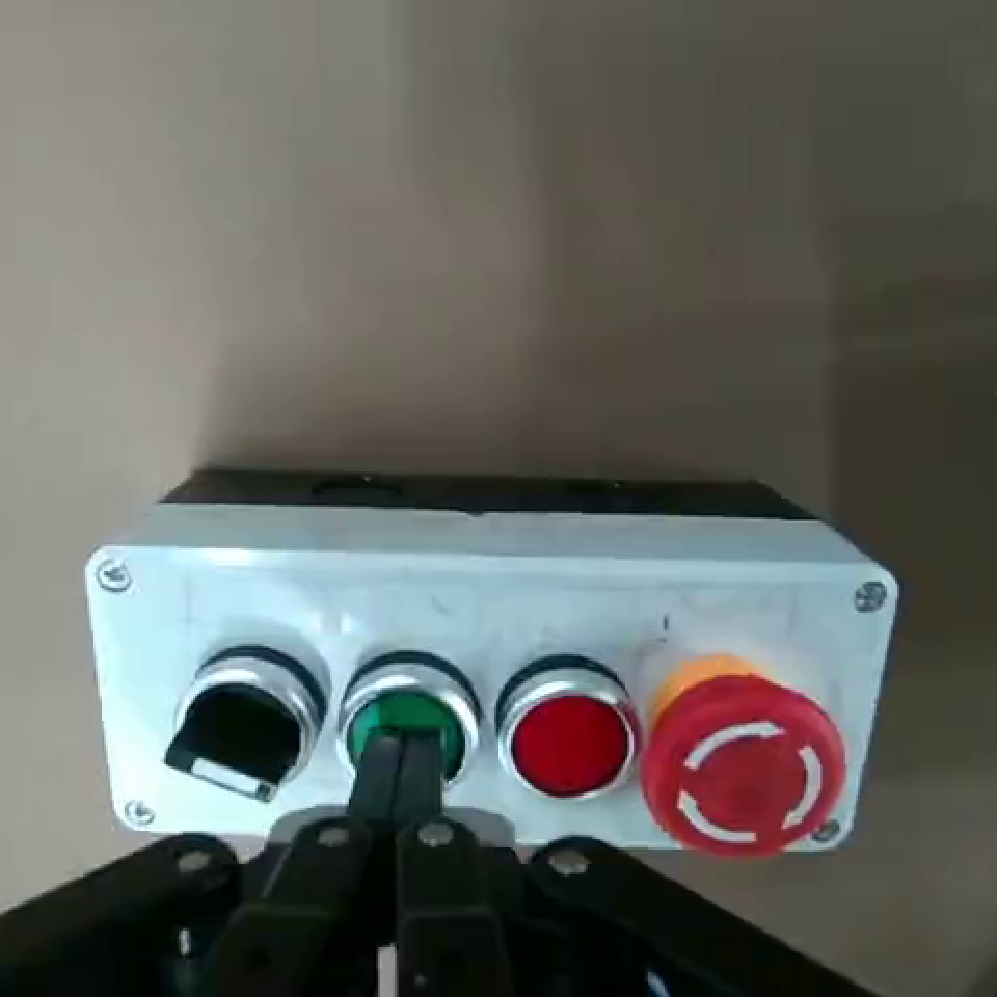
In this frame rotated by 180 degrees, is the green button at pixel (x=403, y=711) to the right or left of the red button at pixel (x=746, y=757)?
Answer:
right
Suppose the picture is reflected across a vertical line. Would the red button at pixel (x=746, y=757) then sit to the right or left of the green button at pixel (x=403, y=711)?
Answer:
left
